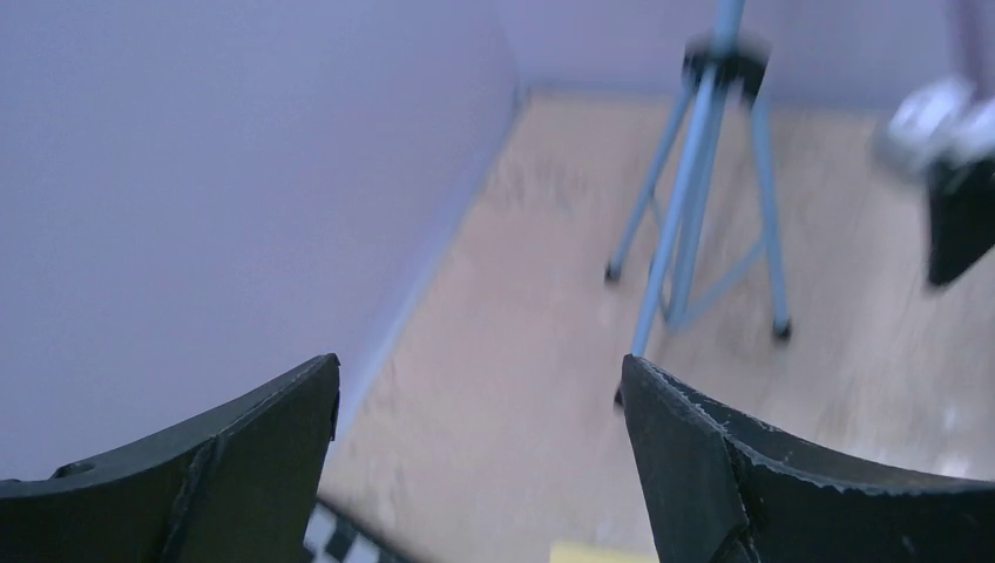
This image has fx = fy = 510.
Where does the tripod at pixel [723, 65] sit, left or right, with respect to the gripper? Right, no doubt.
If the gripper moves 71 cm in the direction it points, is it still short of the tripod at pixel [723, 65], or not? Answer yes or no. no
